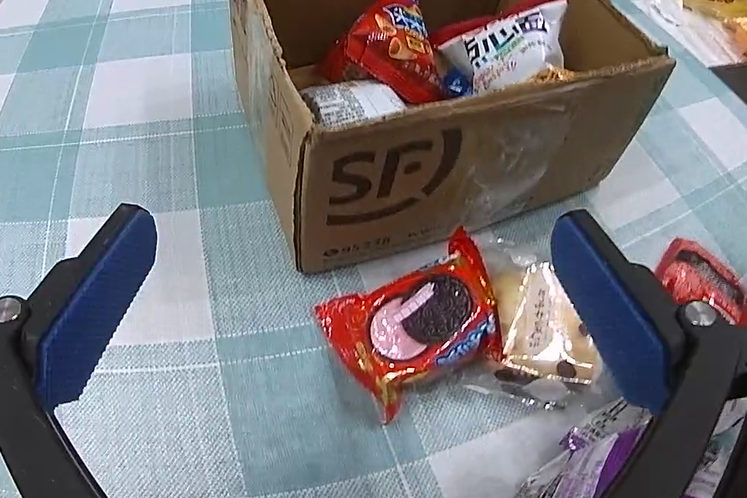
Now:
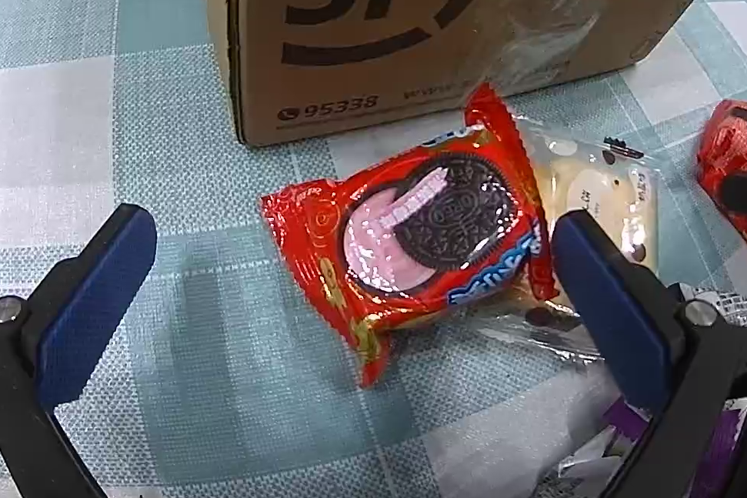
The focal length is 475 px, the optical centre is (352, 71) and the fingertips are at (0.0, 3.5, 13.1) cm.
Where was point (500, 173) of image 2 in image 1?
[467, 285]
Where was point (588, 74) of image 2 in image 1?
[553, 199]
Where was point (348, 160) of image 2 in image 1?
[372, 279]
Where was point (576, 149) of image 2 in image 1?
[535, 261]
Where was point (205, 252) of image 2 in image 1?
[278, 343]
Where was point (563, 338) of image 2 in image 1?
[525, 390]
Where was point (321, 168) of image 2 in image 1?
[354, 285]
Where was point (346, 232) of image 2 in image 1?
[371, 325]
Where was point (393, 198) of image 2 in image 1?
[400, 303]
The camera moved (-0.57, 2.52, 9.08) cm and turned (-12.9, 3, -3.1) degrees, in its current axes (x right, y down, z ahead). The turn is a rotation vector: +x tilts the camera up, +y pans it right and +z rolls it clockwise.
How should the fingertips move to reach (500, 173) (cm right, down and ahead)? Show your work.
Match in image 1: (467, 285)
Lens distortion: too large to triangulate
Depth by eye ≈ 13.8 cm
Right of the camera ≈ 4.5 cm
Down from the camera ≈ 3.1 cm
Offset = (right, down, depth) - fingertips = (4.5, 3.1, 13.8) - (0.0, 3.5, 13.1) = (4.5, -0.4, 0.7) cm
Between the fingers? maybe
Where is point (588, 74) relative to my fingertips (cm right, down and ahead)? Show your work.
Match in image 1: (553, 199)
Lens distortion: significant, but it mostly cancels in the depth
Without the rotation = (553, 199) rotated by (12.9, -3, 3.1) degrees = (514, 97)
Parallax in x = 514 - 588 = -74 px
Pixels from centre = 514 - 352 = 162 px
Depth = (focal length × move right - pixels from centre × move ahead) / parallax = (475 × (-0.57) - 162 × 9.08) / (-74) = (-270.75 - 1470.96) / (-74) = -1741.71 / (-74) = 23.5 cm
Right of the camera ≈ 12.8 cm
Down from the camera ≈ 0.1 cm
Offset = (right, down, depth) - fingertips = (12.8, 0.1, 23.5) - (0.0, 3.5, 13.1) = (12.8, -3.4, 10.4) cm
Between the fingers? no
